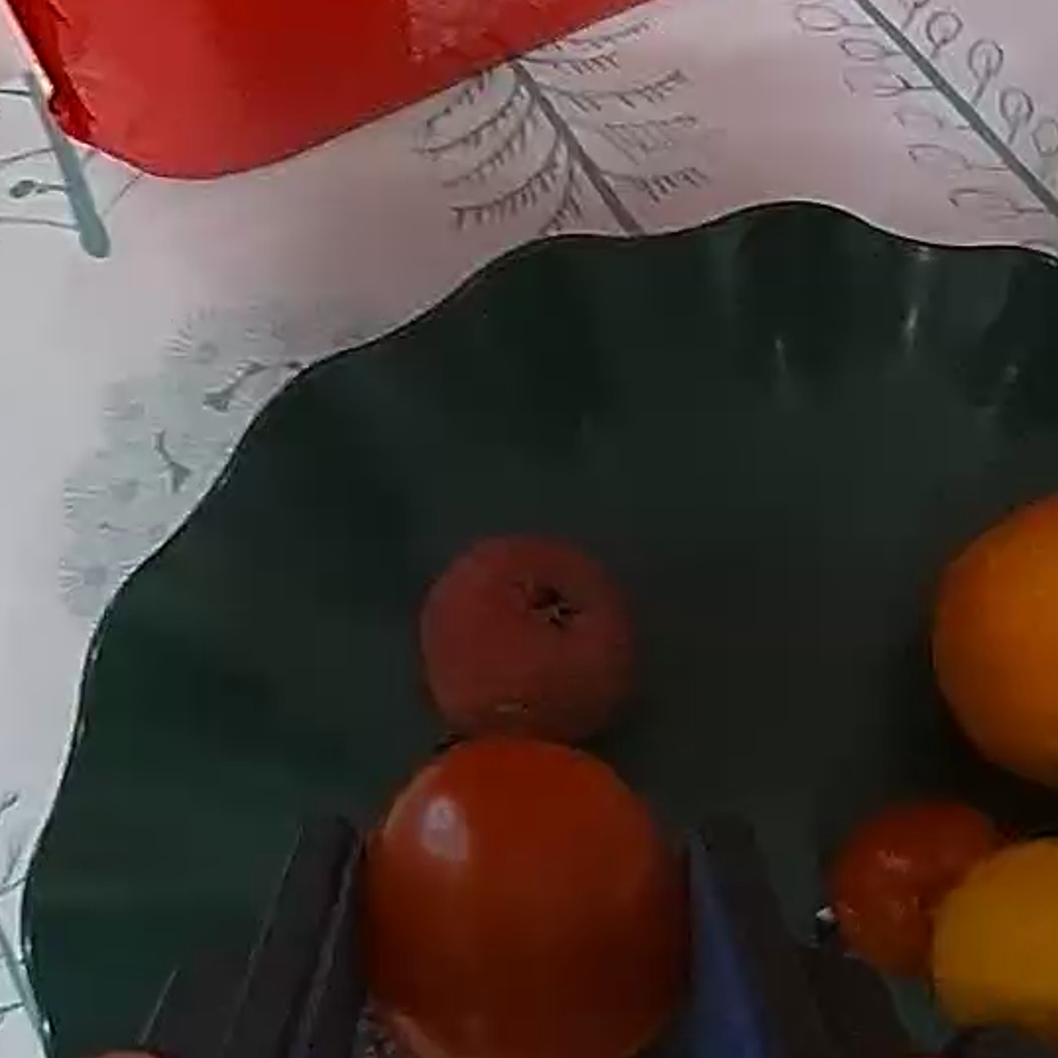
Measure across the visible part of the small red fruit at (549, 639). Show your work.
True size ≈ 3.2 cm
Edge pixels: (417, 628), (634, 646)
Size in pixels = √((634 - 417)² + (646 - 628)²) = 218 px
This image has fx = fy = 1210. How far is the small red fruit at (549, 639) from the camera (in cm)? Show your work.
Distance from the camera = focal length × true size / size in pixels = 1210 × 3.2 / 218 = 17.8 cm
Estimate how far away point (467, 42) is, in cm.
23.7
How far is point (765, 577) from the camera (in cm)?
20.0
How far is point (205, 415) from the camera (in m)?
0.227
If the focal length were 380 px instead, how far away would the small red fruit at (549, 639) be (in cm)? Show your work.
Distance from the camera = focal length × true size / size in pixels = 380 × 3.2 / 218 = 5.6 cm
